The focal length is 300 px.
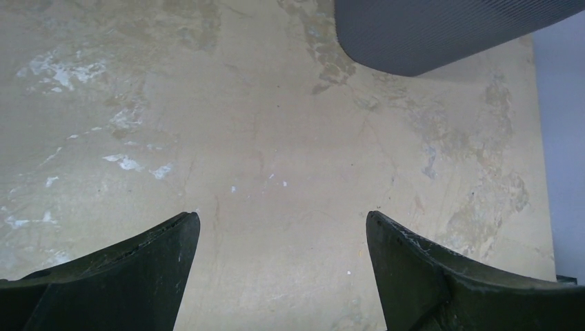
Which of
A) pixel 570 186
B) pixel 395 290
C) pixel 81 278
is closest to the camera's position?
pixel 81 278

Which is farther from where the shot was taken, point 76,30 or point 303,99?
point 303,99

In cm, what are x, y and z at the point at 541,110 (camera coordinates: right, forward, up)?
(56.0, 67.2, 13.3)

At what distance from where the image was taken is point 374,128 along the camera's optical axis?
48.0cm

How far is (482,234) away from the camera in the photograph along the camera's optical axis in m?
0.560

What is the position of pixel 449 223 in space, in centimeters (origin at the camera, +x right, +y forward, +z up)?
(27.3, 52.8, -9.7)

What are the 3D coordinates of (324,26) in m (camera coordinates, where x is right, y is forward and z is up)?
(0.043, 0.459, 0.221)

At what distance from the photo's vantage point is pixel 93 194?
1.060 feet

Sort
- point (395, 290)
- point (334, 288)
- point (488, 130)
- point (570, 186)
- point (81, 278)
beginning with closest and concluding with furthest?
point (81, 278)
point (395, 290)
point (334, 288)
point (488, 130)
point (570, 186)

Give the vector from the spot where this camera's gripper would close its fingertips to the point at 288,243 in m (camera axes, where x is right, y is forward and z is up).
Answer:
(-0.004, 0.259, -0.078)

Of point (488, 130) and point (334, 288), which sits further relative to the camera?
point (488, 130)

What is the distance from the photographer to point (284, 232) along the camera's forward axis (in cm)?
40.6

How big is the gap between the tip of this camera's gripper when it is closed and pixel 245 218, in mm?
249

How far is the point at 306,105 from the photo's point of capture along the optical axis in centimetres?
43.6

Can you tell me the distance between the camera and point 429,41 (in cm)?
38.5

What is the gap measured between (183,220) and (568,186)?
824 mm

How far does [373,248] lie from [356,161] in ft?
1.097

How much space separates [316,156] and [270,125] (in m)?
0.080

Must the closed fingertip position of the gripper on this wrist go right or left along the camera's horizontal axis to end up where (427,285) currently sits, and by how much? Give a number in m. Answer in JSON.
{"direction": "right", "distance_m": 0.044}

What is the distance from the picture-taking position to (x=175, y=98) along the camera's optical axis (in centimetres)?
36.5

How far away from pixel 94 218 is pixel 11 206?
0.072m

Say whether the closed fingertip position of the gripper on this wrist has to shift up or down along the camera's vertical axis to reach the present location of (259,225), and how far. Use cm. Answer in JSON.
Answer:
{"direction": "down", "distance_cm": 5.1}

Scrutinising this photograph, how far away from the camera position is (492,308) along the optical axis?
5.5 cm

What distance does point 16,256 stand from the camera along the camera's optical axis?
0.294 meters

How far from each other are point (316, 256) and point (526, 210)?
0.497 m

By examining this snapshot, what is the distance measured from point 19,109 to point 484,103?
28.72 inches

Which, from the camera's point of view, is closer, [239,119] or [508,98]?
[239,119]
